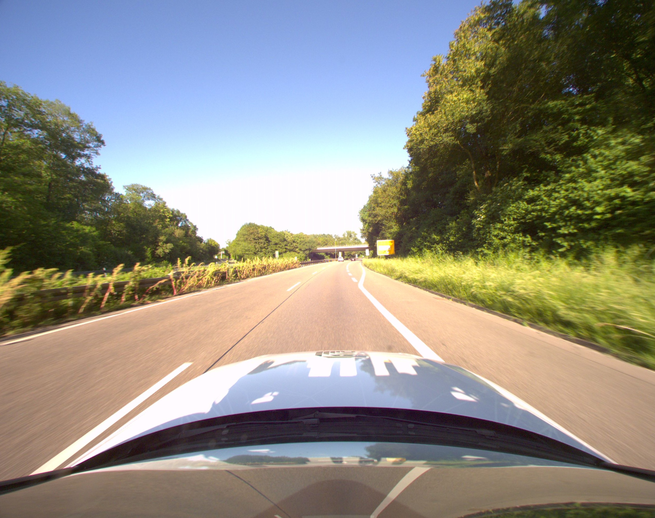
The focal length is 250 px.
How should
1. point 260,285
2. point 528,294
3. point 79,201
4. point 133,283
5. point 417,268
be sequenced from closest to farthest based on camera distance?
point 528,294 → point 133,283 → point 260,285 → point 417,268 → point 79,201

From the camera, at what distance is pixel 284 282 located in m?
13.7

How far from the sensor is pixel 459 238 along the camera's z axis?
17.1 metres

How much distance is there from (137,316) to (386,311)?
6.22 m

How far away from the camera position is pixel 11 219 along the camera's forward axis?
22.2 metres

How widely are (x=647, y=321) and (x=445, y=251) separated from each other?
53.9 ft

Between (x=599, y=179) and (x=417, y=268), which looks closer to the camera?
(x=599, y=179)

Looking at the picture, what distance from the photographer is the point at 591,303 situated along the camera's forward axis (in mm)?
4422

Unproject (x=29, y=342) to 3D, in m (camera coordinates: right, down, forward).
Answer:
(-5.01, 1.38, 4.05)

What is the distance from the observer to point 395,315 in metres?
6.26

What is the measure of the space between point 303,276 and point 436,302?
461 inches

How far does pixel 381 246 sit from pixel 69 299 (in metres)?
33.5

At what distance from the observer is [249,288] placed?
10986mm

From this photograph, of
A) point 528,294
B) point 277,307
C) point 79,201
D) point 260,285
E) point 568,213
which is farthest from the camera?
point 79,201

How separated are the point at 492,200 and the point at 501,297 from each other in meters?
9.18

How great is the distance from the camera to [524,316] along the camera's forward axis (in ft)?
19.3

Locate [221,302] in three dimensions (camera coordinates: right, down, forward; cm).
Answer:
(-351, 142, 778)

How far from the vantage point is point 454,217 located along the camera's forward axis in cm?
2015

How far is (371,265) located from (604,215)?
26.3 meters

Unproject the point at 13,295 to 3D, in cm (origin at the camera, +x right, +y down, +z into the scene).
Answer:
(-625, 73, 481)

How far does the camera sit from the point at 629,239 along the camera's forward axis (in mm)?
7037

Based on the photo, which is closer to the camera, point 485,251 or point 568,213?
point 568,213

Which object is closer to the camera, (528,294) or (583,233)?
(528,294)
